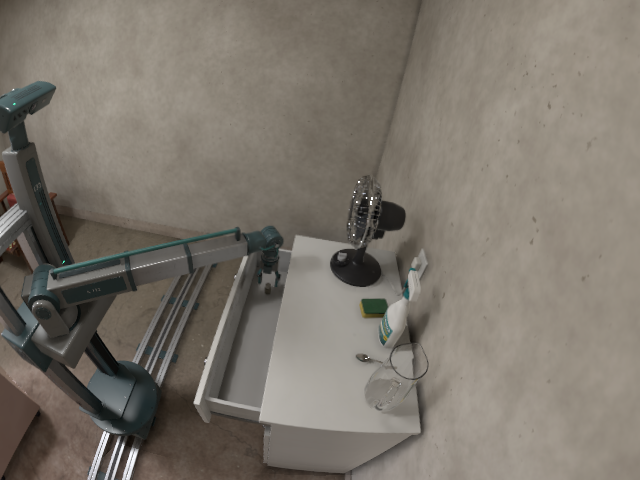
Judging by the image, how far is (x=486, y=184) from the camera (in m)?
0.660

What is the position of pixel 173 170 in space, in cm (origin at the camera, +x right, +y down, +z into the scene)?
(-114.4, -54.3, 211.0)

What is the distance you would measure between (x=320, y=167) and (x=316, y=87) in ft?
1.844

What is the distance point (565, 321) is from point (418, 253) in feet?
2.365

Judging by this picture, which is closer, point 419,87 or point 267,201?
point 419,87

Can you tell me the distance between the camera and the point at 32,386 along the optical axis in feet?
3.742

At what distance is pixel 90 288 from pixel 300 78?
1.600 meters

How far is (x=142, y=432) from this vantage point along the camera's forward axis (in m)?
1.118

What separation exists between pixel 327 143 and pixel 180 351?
5.506 ft

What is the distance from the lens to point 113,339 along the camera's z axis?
1.624m

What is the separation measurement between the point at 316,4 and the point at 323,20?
11.2 centimetres

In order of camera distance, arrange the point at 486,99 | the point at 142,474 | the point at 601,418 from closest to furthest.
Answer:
the point at 601,418 < the point at 486,99 < the point at 142,474

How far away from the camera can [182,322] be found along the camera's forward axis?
1836mm

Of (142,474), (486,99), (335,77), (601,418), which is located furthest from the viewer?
(335,77)

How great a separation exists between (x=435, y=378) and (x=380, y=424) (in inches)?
7.83

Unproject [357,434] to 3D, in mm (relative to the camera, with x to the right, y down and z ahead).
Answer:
(108, 559, 733)

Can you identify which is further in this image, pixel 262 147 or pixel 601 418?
pixel 262 147

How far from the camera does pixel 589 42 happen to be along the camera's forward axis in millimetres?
285

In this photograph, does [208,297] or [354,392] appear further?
[208,297]

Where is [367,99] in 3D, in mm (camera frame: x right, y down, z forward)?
(298, -882, 1726)

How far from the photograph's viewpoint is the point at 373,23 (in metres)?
1.422

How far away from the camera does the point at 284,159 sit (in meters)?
2.023

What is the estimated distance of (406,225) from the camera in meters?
1.254
